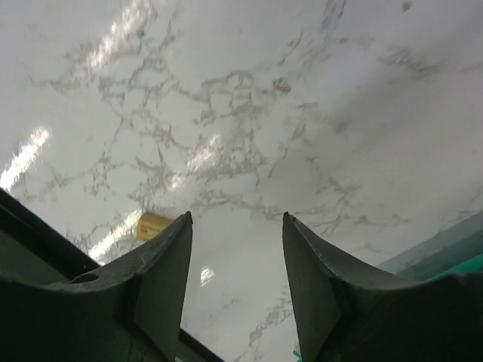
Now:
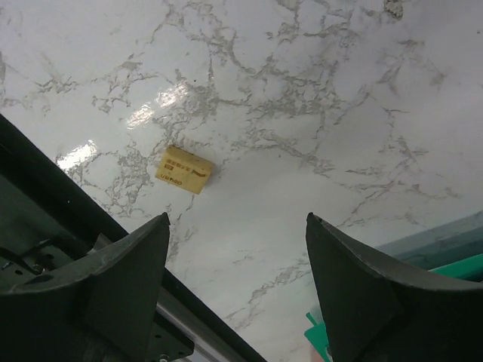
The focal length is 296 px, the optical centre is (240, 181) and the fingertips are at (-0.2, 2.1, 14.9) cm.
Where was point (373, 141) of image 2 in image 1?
[307, 185]
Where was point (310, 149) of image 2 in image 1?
[256, 200]
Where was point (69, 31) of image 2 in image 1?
[61, 145]
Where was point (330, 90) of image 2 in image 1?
[255, 151]
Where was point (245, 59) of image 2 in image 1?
[183, 141]
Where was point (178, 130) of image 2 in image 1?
[148, 201]
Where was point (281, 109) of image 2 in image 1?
[221, 172]
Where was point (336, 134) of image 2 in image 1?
[273, 184]
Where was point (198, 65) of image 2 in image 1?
[150, 152]
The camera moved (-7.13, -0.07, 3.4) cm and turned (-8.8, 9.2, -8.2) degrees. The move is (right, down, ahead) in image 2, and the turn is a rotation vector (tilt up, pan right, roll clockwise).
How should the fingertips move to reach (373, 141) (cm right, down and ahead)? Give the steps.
Match in image 1: (307, 185)
Lens distortion: small
Corrected for the turn = (307, 185) rotated by (8.8, -9.2, 8.2) degrees = (261, 146)
Parallax in x = 261 - 373 = -112 px
Pixels from centre = 261 - 240 = 21 px
Depth = (focal length · move right - pixels from centre · move ahead) / parallax = (296 · (-7.13) - 21 · 3.4) / (-112) = (-2110.48 - 71.4) / (-112) = -2181.88 / (-112) = 19.5 cm
Right of the camera ≈ 8.9 cm
Down from the camera ≈ -2.7 cm
From the fingertips = (right, down, depth) - fingertips = (8.9, -2.7, 19.5) - (-0.2, 2.1, 14.9) = (9.1, -4.8, 4.6) cm
Is that point where the fingertips would close? no
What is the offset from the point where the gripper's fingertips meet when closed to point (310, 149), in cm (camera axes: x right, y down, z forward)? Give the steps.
Match in image 1: (256, 200)
Lens distortion: small
Corrected for the turn = (256, 200) rotated by (8.8, -9.2, 8.2) degrees = (209, 153)
Parallax in x = 209 - 310 = -101 px
Pixels from centre = 209 - 240 = -31 px
Depth = (focal length · move right - pixels from centre · move ahead) / parallax = (296 · (-7.13) - (-31) · 3.4) / (-101) = (-2110.48 - (-105.4)) / (-101) = -2005.08 / (-101) = 19.9 cm
Right of the camera = (x - centre x) · depth / focal length = (310 - 240) · 19.9 / 296 = 4.7 cm
Down from the camera = (y - centre y) · depth / focal length = (149 - 181) · 19.9 / 296 = -2.2 cm
From the fingertips = (right, down, depth) - fingertips = (4.7, -2.2, 19.9) - (-0.2, 2.1, 14.9) = (4.9, -4.3, 5.0) cm
Is that point where the fingertips would close? no
